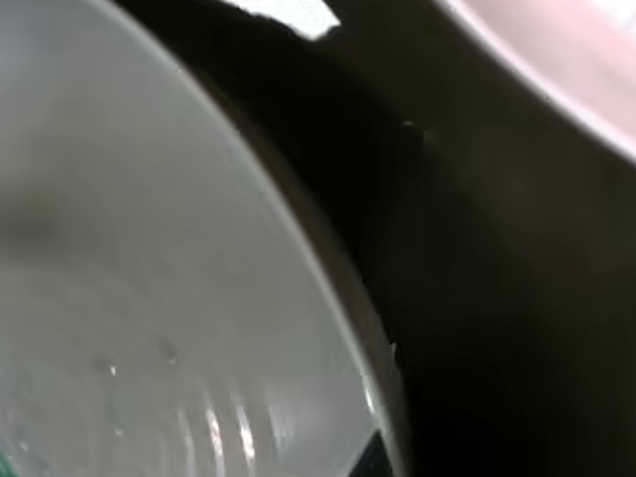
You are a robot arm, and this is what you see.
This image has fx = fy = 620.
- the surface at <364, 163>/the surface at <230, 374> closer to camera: surface at <364, 163>
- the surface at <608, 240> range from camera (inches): 3.1
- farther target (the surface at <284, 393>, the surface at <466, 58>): surface at <284, 393>
